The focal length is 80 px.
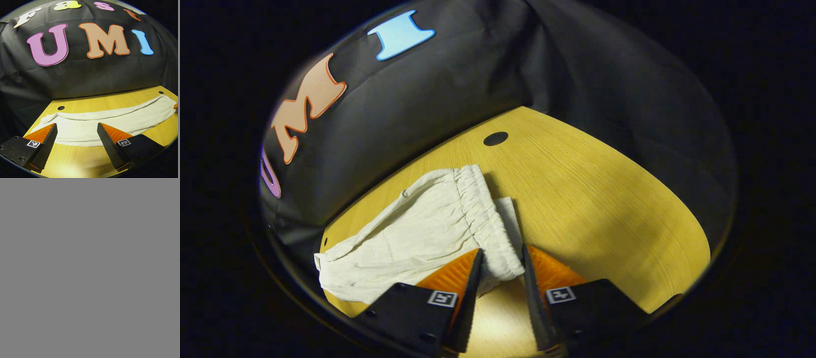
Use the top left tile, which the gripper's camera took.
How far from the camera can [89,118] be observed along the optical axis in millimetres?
383

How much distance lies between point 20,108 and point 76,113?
20.11 inches

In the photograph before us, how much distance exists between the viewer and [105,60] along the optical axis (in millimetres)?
466

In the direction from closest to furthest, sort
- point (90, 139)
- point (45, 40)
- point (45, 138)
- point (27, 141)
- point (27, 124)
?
point (27, 141), point (45, 138), point (90, 139), point (45, 40), point (27, 124)

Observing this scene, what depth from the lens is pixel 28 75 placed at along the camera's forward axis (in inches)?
17.74

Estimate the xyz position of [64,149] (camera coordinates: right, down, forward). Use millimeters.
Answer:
(-88, 292, 228)

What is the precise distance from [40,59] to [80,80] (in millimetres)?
320

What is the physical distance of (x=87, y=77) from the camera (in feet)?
1.712

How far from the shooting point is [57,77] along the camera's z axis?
1.646ft

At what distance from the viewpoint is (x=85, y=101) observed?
0.568 m

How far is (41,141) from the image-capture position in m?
0.067

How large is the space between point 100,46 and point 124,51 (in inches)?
6.86

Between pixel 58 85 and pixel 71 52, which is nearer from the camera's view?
pixel 71 52

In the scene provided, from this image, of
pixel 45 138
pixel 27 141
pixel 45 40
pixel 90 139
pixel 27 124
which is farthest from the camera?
pixel 27 124

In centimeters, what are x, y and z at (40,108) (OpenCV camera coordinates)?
(-42.7, 20.3, 58.3)

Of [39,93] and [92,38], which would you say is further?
[39,93]

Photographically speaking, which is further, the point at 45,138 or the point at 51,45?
the point at 51,45

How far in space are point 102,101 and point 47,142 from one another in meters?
0.490

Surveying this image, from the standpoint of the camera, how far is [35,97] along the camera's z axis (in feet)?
1.769

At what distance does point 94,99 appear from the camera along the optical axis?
58.1cm

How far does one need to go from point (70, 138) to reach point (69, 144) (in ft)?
0.112

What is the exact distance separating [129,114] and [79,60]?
17.67 inches

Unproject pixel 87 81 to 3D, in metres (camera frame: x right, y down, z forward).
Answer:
(-0.007, -0.058, 0.536)
